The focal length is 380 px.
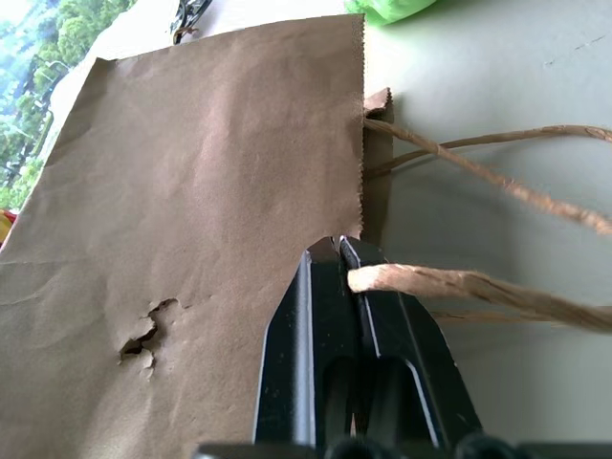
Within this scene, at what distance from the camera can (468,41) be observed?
186 millimetres

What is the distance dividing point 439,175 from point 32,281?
16.6 cm

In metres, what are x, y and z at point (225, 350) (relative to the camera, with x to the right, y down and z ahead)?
(-0.024, 0.035, 0.110)

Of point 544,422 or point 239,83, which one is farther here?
point 239,83

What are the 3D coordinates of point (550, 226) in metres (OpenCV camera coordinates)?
(0.080, -0.002, 0.124)

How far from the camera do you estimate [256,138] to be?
0.155 metres

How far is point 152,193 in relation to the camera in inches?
6.14

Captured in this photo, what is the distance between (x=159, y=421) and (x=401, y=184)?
0.123 m

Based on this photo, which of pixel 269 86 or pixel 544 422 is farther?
pixel 269 86

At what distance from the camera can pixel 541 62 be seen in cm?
15.6

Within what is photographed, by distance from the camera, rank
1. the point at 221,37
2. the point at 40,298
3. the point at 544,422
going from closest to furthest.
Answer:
the point at 544,422 → the point at 40,298 → the point at 221,37

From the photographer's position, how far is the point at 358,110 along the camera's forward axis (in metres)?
0.150

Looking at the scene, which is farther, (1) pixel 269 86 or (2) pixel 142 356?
(1) pixel 269 86

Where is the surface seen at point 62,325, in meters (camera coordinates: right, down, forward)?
(-0.092, 0.035, 0.141)

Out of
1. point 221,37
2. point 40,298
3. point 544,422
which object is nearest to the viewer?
point 544,422

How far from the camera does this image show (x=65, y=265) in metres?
0.146

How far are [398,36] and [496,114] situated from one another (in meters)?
0.093

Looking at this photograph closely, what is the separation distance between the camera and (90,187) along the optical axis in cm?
16.8

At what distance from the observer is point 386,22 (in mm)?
225

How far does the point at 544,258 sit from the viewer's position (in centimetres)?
12.0

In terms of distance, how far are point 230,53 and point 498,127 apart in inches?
5.16

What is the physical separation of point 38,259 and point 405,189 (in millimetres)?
153

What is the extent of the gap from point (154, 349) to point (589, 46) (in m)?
0.198
